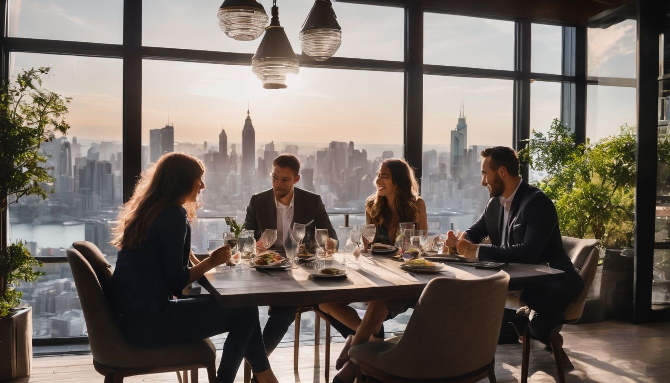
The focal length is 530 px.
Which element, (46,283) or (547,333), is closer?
(547,333)

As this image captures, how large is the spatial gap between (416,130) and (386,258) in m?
1.97

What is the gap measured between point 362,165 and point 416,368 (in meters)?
2.84

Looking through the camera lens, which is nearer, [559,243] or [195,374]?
[195,374]

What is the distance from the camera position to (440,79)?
193 inches

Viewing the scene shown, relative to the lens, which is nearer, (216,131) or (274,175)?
(274,175)

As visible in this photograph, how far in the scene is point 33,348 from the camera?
12.8 feet

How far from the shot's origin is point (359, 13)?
180 inches

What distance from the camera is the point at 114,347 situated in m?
2.14

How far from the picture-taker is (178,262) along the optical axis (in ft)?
7.33

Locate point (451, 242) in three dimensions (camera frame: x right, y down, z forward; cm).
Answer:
(69, 30, 308)

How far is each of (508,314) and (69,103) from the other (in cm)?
353

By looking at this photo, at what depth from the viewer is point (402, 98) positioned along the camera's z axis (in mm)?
4766

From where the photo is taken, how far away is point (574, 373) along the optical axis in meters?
3.42

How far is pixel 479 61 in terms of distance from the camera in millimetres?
4945

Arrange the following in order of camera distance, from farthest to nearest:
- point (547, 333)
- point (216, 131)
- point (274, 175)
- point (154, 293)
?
point (216, 131)
point (274, 175)
point (547, 333)
point (154, 293)

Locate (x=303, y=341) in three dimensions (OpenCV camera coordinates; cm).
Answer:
(-25, 119, 417)

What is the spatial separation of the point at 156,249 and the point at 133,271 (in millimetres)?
130

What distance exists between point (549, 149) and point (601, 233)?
87 centimetres

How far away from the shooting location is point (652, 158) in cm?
459

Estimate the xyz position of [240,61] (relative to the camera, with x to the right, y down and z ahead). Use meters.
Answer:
(-0.78, -1.07, 4.32)

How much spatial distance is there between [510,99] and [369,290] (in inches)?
141

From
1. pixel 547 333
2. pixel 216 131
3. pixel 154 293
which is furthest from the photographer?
pixel 216 131
